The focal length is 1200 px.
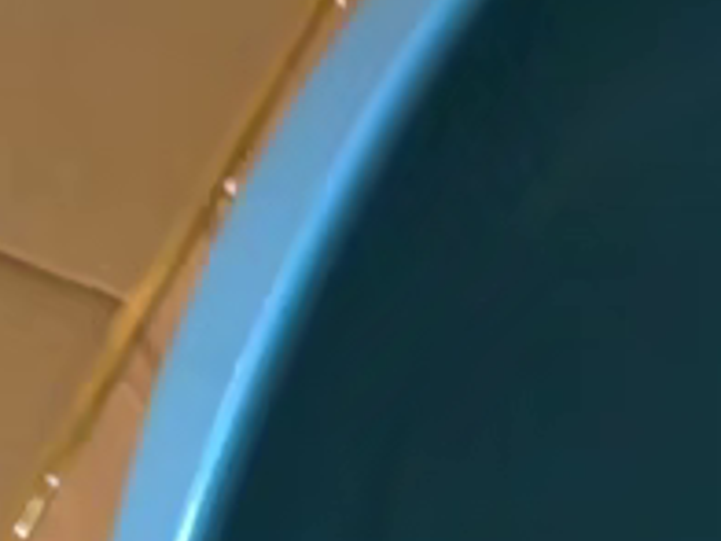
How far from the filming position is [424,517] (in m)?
0.118

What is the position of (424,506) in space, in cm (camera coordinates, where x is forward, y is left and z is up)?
(11.8, -0.5, -2.2)

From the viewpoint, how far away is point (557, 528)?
127mm

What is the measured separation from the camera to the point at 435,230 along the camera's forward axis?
110 mm

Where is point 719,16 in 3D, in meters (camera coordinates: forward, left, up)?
(0.117, -0.032, 0.023)

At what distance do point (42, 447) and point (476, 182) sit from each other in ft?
1.837

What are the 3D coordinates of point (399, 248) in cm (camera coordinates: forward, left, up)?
(10.8, -0.3, 0.2)

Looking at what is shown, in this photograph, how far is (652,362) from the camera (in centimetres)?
12.8

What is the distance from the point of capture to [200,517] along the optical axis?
71 mm

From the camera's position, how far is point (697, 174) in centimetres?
12.3

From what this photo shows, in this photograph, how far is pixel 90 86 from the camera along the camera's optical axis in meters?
0.557

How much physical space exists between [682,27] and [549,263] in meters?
0.024

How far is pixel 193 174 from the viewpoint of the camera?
1.997ft

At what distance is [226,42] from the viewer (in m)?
0.588

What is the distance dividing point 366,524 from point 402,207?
0.098 feet

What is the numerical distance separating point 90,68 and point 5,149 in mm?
56

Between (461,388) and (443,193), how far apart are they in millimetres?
20
